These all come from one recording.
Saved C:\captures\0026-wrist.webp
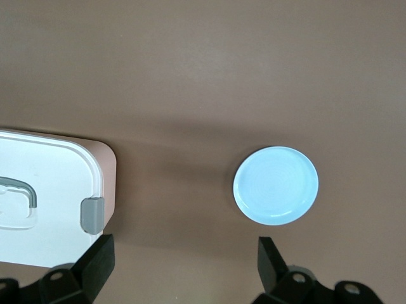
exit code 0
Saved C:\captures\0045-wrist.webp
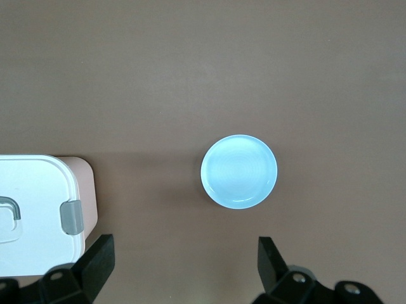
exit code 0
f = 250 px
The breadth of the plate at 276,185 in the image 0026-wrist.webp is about 19 cm.
